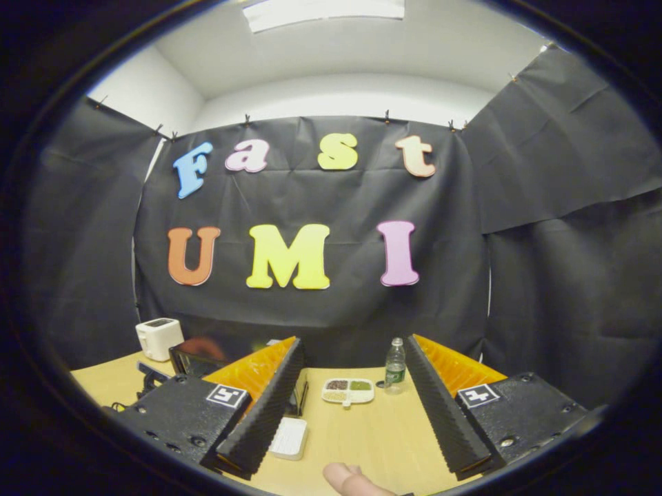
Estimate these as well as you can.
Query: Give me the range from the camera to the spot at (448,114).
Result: Roughly 1030 mm.
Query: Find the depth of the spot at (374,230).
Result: Roughly 922 mm.
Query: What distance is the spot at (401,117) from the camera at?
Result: Roughly 1038 mm.
